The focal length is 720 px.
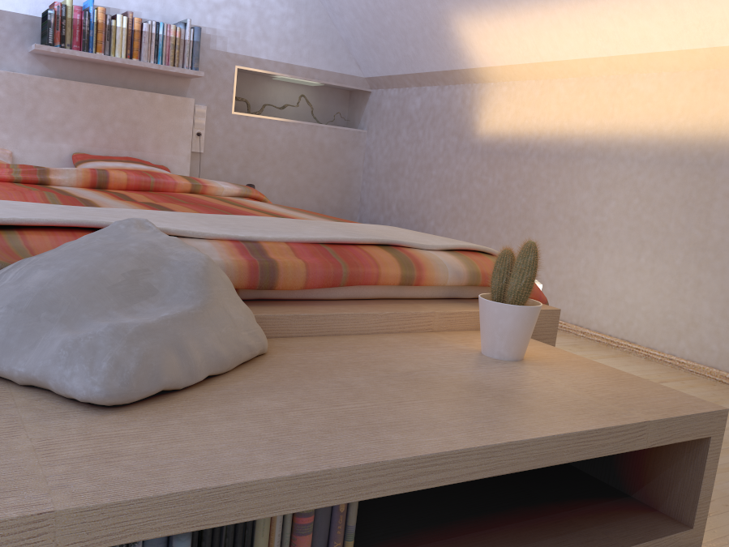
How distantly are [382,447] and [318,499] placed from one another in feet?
0.45

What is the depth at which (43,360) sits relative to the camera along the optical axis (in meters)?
1.08

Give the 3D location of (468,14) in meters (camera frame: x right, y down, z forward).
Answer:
(0.54, -1.35, 3.80)

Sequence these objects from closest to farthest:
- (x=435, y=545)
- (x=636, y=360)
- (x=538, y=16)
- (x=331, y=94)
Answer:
(x=435, y=545) → (x=636, y=360) → (x=538, y=16) → (x=331, y=94)

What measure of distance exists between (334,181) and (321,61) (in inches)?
31.9

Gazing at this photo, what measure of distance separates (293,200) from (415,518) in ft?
12.3

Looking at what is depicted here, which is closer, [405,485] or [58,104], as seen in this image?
[405,485]

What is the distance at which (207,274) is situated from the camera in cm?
136

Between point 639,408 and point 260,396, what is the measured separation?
0.72 meters

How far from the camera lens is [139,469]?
873 mm

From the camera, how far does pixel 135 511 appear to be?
0.80 meters

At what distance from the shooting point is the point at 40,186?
2.86 meters

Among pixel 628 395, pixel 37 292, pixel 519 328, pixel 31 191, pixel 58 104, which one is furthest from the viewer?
pixel 58 104

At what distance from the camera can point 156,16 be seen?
423 cm

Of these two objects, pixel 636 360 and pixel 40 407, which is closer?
pixel 40 407

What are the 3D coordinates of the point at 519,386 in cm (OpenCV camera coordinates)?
(31, 22, 142)

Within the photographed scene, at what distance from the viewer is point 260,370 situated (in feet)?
4.37

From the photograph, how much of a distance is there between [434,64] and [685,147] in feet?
5.71

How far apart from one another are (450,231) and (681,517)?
2975 millimetres

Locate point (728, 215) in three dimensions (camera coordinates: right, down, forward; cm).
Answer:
(145, -23, 289)

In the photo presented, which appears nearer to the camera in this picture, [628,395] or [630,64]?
[628,395]

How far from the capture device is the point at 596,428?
1.22 m

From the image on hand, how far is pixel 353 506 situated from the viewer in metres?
1.07
